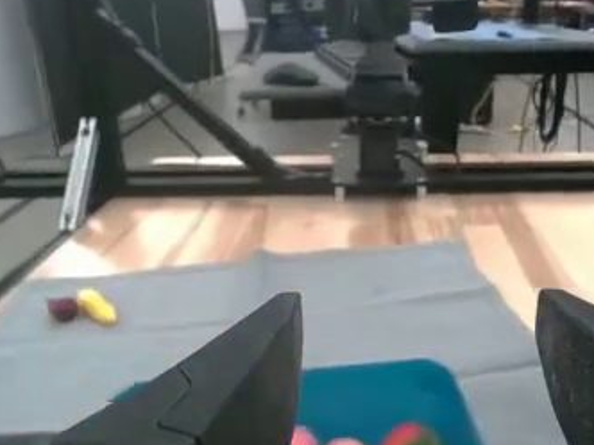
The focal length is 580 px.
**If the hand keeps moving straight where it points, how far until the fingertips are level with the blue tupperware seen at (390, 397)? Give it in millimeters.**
179

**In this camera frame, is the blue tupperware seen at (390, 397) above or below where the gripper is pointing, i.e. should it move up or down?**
down

